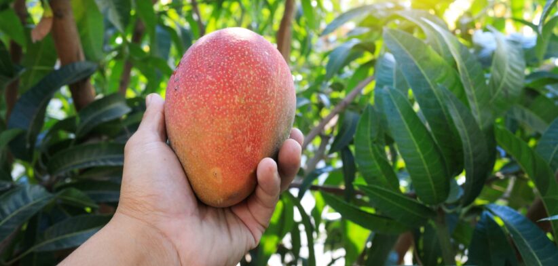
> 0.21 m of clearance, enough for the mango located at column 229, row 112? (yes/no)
Yes
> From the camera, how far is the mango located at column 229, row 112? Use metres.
0.508 m
